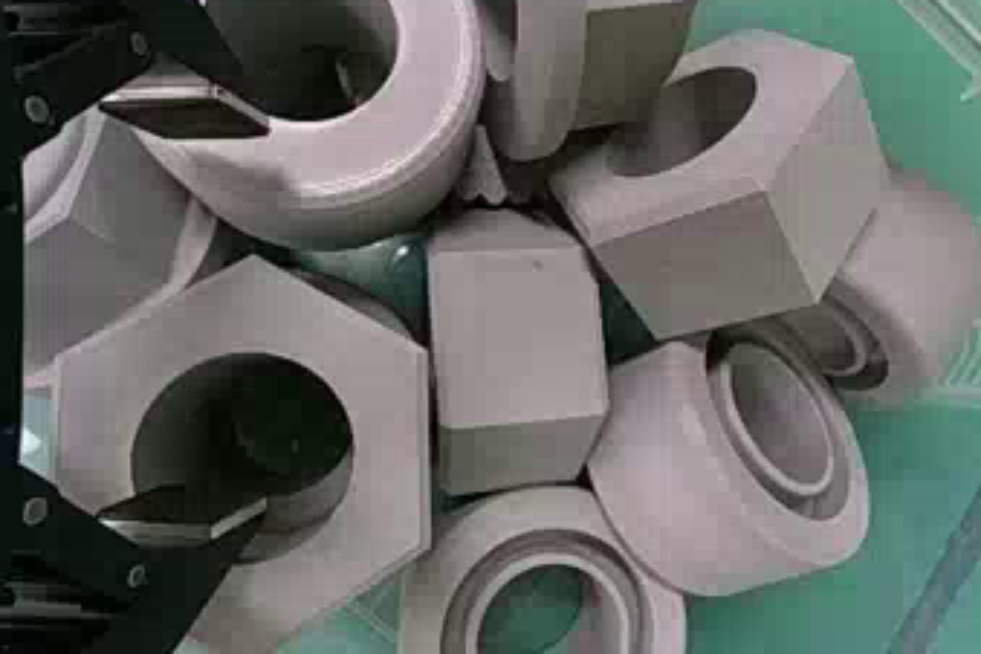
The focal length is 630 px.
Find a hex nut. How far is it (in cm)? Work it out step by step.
Location: (722, 198)
Endpoints: (617, 280), (861, 94)
Size in pixels = sqrt((861 - 617)^2 + (280 - 94)^2) = 307 px
Actual size ≈ 8.3 cm
Depth = focal length * actual size / size in pixels = 630 * 8.3 / 307 = 17.0 cm
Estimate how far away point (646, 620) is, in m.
0.217
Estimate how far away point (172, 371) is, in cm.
16.5
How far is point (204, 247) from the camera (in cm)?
19.6
